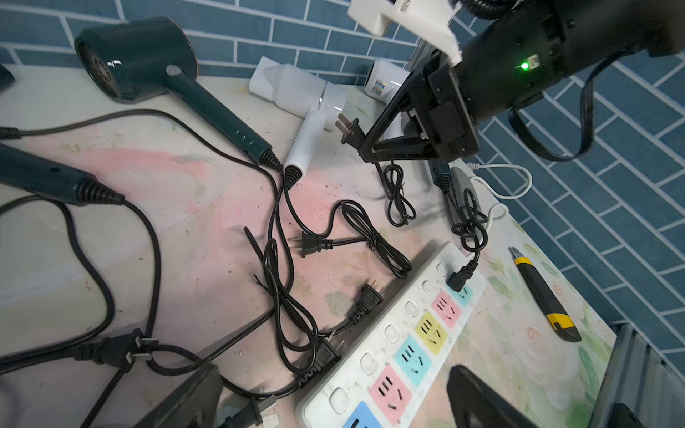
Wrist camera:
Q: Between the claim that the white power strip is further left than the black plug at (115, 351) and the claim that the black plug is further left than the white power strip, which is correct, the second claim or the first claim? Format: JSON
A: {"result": "the second claim"}
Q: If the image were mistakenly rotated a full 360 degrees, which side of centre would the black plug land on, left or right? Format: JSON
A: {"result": "left"}
